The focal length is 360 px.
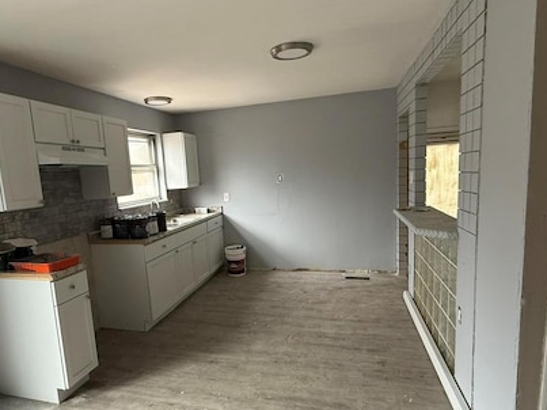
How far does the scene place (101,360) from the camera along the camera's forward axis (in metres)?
2.76

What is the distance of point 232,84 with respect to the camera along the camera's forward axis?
3721 millimetres

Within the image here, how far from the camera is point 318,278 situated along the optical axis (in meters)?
4.70

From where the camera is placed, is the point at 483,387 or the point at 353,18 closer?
the point at 483,387

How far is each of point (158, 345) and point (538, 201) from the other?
2.83m

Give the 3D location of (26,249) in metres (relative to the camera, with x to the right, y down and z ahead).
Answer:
(-1.83, 0.33, 2.44)

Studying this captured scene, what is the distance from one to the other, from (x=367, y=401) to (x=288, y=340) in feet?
3.09

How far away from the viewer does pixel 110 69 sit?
9.43ft

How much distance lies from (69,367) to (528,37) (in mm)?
2944

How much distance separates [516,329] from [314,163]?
3.57m

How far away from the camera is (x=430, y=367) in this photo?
2.60 meters

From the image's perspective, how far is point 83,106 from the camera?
3.35 metres

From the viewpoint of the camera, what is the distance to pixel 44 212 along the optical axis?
2.82 m

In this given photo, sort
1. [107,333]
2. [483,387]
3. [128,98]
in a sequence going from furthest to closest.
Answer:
[128,98], [107,333], [483,387]

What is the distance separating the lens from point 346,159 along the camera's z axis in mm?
4802

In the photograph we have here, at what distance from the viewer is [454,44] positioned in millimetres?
2310

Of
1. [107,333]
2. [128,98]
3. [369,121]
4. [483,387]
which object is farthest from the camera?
[369,121]

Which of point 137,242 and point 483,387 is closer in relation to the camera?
point 483,387

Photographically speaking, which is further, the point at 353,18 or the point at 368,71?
the point at 368,71

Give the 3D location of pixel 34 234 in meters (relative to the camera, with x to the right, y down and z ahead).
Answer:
(-1.96, 0.24, 2.71)

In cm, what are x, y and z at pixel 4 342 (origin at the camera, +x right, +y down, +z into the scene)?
(-187, 96, 225)

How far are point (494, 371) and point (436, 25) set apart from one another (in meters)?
2.12

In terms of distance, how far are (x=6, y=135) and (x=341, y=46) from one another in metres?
2.46
